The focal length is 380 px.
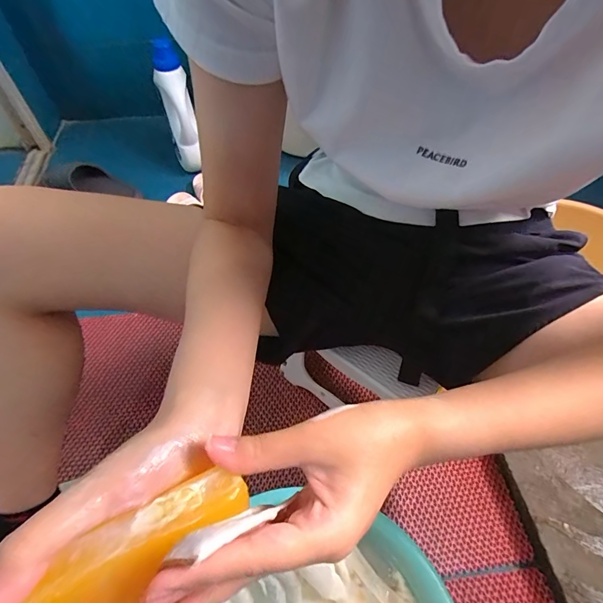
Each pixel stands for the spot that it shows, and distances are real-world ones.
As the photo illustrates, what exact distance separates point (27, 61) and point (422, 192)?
124.6cm

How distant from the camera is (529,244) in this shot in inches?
14.60

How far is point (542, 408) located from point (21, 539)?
268mm

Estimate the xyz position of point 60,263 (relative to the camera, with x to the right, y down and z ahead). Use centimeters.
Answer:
(-22.5, -3.5, 35.8)

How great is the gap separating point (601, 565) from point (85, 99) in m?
1.609

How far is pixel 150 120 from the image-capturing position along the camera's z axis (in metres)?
1.434

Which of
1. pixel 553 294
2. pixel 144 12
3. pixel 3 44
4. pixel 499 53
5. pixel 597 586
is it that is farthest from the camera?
pixel 144 12

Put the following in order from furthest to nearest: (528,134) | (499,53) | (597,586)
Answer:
1. (597,586)
2. (528,134)
3. (499,53)

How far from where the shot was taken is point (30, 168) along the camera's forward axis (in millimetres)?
1017

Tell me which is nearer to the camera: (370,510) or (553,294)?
(370,510)

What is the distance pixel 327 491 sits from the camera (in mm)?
182

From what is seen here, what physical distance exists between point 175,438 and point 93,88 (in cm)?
142.2

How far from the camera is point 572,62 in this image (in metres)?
0.184

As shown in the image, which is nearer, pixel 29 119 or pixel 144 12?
pixel 29 119

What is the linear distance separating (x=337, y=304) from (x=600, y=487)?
468mm

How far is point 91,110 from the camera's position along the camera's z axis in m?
1.229

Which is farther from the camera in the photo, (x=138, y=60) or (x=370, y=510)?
(x=138, y=60)

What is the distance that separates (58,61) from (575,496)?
1.559 m

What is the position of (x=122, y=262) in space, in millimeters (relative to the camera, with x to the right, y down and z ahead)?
(-176, -38, 376)

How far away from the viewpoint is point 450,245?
0.367 metres

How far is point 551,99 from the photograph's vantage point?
0.630 ft

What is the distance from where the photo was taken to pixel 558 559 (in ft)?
1.615

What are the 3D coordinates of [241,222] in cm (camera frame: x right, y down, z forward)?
(-5.1, -6.8, 33.1)
